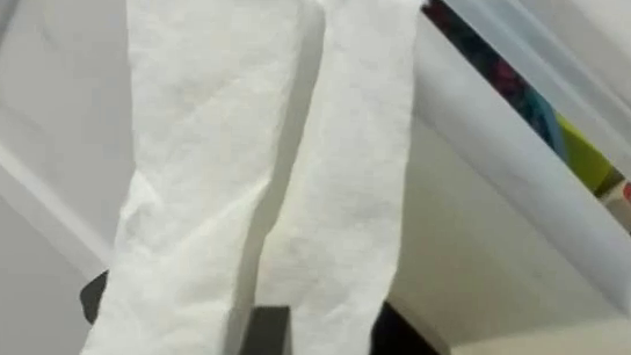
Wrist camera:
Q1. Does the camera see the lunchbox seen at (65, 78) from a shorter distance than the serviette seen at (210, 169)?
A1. No.

